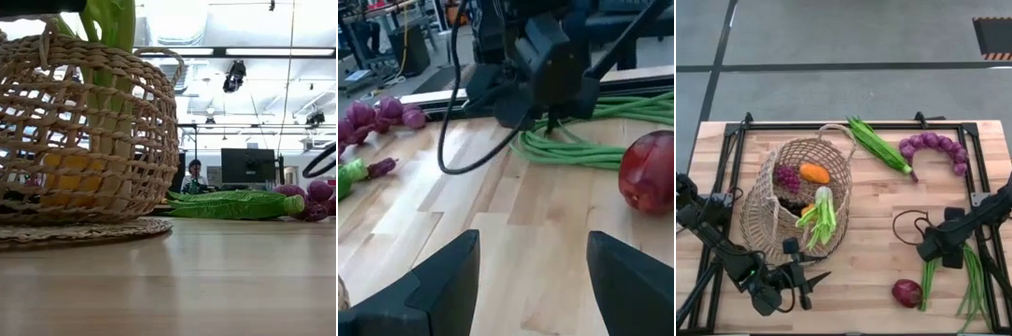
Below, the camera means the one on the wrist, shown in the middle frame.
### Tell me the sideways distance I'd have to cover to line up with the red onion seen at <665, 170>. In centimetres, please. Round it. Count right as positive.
+14

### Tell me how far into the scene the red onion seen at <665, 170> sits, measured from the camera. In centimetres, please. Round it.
30

